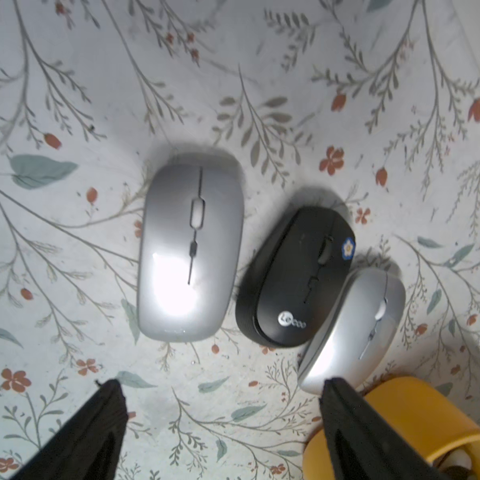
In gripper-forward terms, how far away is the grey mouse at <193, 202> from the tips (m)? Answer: 0.073 m
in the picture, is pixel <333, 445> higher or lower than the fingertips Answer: lower
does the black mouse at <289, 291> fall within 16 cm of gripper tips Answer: yes
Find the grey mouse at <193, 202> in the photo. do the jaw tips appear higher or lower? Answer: lower
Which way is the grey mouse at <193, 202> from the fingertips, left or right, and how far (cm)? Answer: left: 1.4 cm
